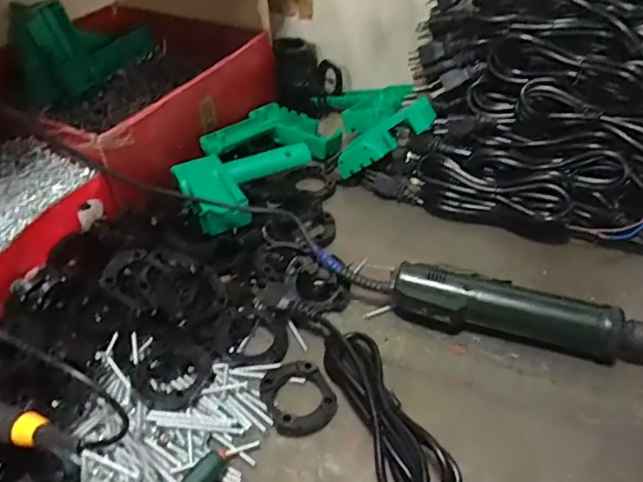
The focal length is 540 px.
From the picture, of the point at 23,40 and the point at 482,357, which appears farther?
the point at 23,40

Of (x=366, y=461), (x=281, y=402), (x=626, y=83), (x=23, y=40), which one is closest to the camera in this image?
(x=366, y=461)

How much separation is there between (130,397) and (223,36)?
1.742 feet

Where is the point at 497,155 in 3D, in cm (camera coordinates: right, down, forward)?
(18.2, -8.8, 54.8)

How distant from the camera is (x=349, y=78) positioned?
75.0 centimetres

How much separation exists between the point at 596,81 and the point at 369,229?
0.264 metres

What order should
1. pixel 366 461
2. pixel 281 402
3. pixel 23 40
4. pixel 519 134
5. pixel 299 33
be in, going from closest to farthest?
pixel 366 461 < pixel 281 402 < pixel 519 134 < pixel 23 40 < pixel 299 33

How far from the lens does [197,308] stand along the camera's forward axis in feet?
1.517

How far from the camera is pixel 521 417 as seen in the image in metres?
0.402

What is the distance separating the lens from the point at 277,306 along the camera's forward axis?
1.500 feet

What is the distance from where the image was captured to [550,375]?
420 mm

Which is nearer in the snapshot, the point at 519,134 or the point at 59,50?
the point at 519,134

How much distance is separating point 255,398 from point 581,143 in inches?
15.19

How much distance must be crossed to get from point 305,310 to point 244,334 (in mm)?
59

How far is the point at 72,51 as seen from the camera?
0.689 metres

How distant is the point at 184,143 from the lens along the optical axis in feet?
1.968

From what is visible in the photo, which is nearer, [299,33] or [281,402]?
[281,402]

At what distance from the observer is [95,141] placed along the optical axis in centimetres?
49.9

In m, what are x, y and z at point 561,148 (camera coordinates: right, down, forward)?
(0.236, -0.091, 0.518)

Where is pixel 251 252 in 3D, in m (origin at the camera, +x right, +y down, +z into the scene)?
(-0.065, 0.011, 0.503)

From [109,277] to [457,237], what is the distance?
33.0 centimetres

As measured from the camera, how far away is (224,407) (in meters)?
0.410

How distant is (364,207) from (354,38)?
258 mm
